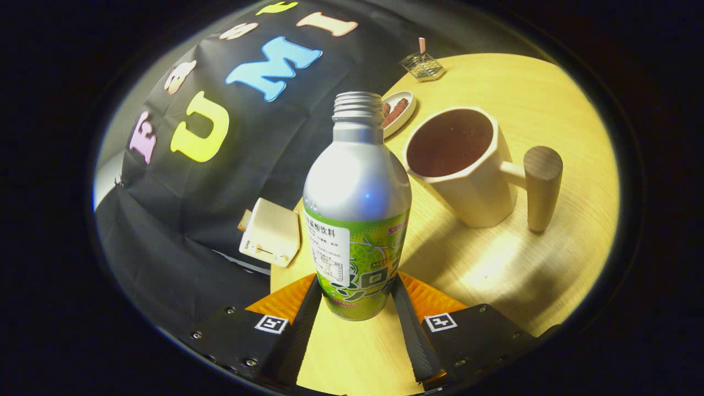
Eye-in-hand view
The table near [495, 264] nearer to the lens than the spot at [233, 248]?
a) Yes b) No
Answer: a)
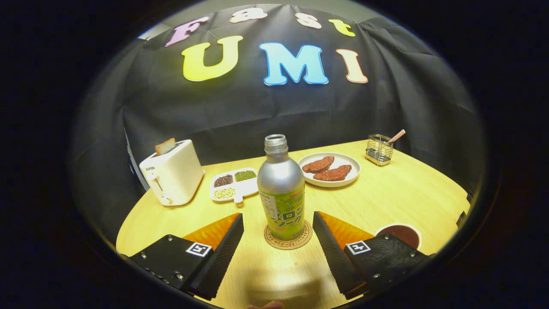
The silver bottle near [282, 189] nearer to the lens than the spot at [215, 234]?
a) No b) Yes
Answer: a)
